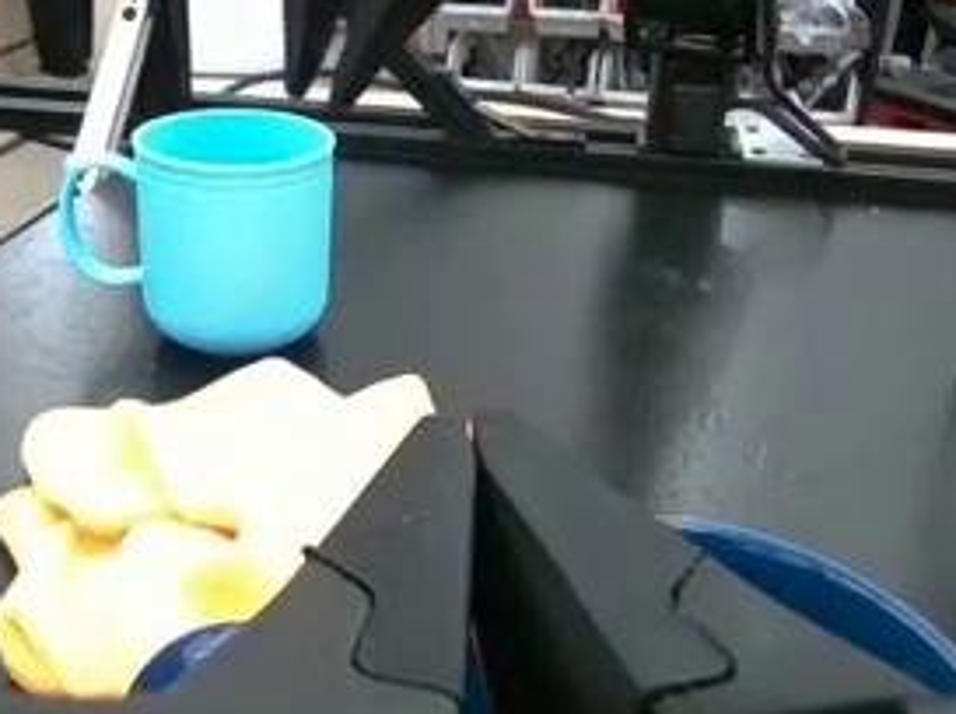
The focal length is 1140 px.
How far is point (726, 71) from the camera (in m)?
0.719
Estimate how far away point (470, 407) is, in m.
0.472
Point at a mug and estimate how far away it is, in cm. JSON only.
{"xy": [225, 173], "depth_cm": 46.2}
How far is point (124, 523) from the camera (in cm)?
34.6
